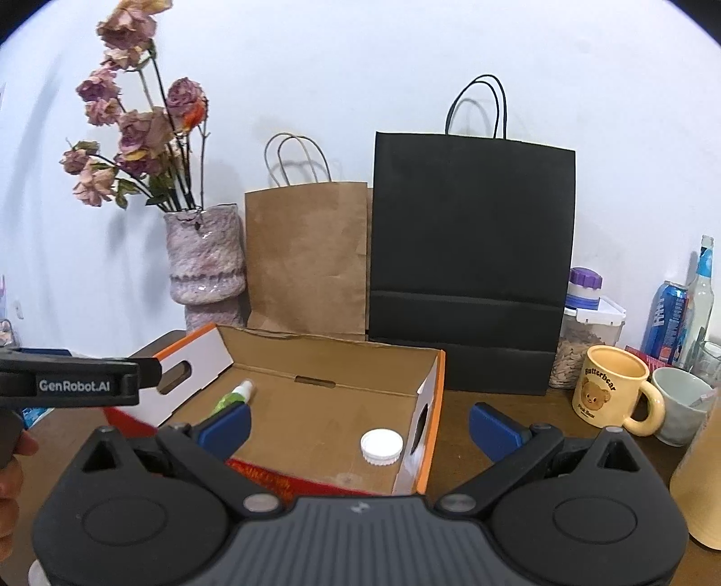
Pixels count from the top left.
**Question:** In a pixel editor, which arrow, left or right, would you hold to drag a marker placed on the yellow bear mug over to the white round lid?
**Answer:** left

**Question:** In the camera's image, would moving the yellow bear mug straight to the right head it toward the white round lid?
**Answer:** no

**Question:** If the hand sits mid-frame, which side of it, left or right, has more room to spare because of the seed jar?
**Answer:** left

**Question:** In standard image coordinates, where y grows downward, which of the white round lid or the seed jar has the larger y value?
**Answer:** the white round lid

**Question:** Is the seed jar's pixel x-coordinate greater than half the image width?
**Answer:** yes

